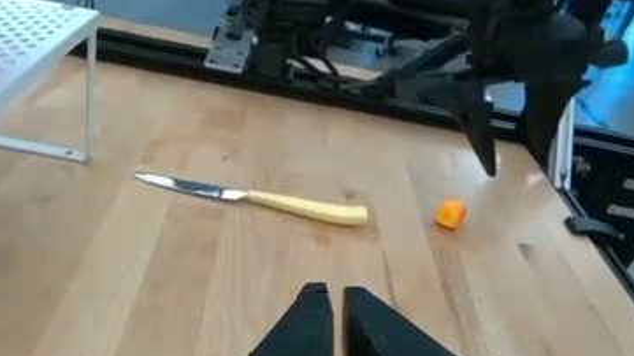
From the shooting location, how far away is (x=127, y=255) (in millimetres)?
419

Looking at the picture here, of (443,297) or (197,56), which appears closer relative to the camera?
(443,297)

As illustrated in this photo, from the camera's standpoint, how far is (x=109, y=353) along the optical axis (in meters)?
0.338

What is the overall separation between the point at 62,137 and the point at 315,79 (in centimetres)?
35.4

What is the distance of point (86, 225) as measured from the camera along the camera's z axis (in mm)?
438

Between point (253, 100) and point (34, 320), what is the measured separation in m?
0.434

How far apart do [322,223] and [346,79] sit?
13.04 inches

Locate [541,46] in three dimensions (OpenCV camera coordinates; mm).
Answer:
(166, -97, 438)

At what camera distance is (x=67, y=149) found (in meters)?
0.521

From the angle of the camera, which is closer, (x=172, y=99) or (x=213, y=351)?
(x=213, y=351)

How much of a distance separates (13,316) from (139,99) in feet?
1.183

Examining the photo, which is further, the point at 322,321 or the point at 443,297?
the point at 443,297

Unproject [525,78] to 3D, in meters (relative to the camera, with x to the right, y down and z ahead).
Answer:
(0.161, -0.077, 0.455)

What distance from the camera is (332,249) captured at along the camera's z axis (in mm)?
486

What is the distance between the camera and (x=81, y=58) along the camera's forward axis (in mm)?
719

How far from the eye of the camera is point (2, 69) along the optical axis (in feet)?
1.082

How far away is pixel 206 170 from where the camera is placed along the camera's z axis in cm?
54.8

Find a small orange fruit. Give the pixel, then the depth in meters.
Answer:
(452, 214), 0.550 meters
